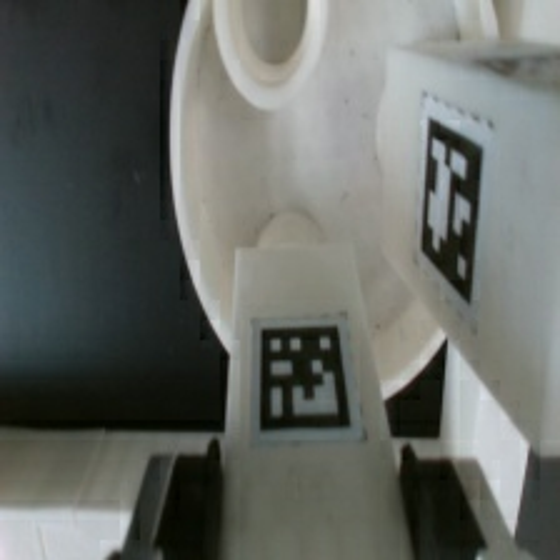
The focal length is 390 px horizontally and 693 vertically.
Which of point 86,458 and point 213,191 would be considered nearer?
point 213,191

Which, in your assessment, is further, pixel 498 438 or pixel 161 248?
pixel 161 248

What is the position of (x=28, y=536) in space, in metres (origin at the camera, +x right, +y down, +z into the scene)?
(-0.103, 0.059, 0.159)

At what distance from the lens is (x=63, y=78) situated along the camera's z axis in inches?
5.87

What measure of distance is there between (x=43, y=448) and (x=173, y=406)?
0.188 feet

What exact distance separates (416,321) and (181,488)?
10.2cm

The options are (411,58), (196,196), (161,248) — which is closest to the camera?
(411,58)

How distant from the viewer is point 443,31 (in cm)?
13.3

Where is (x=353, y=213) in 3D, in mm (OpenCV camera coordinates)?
(26, -13, 149)

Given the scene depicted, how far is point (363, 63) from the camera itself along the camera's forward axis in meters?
0.138

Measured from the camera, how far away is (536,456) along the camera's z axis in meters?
0.178

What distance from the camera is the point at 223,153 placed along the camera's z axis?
0.471ft

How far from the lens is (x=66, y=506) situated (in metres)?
0.156

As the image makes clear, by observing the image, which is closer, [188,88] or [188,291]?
[188,88]

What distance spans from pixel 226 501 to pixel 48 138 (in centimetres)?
12.8

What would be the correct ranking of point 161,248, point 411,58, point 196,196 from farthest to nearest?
1. point 161,248
2. point 196,196
3. point 411,58

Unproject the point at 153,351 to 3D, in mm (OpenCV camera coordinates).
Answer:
(-57, 19, 173)

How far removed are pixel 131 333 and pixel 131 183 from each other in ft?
0.125

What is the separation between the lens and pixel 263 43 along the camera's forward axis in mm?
138

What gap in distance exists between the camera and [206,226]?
14.0 centimetres

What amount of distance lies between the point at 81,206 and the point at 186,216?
0.058 metres

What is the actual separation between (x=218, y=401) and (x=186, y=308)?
0.029 metres

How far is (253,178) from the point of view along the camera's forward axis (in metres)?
0.147
